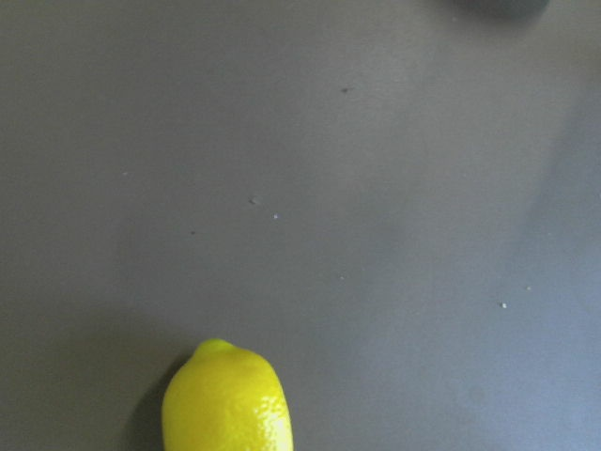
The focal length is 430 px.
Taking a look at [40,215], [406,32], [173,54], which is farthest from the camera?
[406,32]

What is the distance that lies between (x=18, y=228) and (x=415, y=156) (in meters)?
0.238

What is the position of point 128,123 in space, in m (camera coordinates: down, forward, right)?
(-0.057, 0.247, -0.099)

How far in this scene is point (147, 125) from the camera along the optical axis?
0.249m

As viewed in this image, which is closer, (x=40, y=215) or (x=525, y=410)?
(x=40, y=215)

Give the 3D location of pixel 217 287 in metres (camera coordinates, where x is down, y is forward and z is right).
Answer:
(0.036, 0.251, -0.049)

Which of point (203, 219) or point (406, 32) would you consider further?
point (406, 32)

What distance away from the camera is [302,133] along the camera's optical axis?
0.271m

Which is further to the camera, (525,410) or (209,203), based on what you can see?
(525,410)

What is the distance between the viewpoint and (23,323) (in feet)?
0.743

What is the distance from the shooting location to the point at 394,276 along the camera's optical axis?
278mm

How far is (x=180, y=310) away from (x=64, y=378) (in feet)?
0.223

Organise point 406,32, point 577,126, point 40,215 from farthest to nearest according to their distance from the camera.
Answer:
point 577,126 → point 406,32 → point 40,215

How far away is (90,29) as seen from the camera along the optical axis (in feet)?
0.806

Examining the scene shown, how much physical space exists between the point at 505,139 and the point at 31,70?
30.1 cm

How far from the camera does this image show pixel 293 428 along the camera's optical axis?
256 mm

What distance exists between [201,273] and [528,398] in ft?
0.771

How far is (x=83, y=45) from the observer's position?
0.244 meters

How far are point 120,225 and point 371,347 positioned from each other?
0.543 feet

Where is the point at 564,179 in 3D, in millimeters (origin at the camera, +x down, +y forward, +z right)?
(-32, 316, 192)

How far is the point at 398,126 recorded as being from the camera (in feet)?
0.941

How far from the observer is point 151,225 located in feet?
0.806

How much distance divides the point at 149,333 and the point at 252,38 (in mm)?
185
